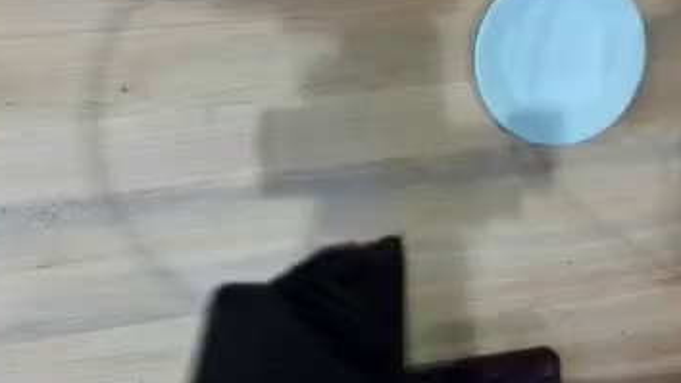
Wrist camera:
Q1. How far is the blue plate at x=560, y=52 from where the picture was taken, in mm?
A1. ~449 mm

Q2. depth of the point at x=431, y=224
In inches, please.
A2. ~19 in

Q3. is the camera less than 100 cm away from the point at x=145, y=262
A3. yep

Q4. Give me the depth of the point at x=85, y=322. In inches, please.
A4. ~19 in

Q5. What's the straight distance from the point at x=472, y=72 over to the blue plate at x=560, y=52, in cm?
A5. ~6 cm

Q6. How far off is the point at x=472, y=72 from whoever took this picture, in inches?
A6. ~18 in

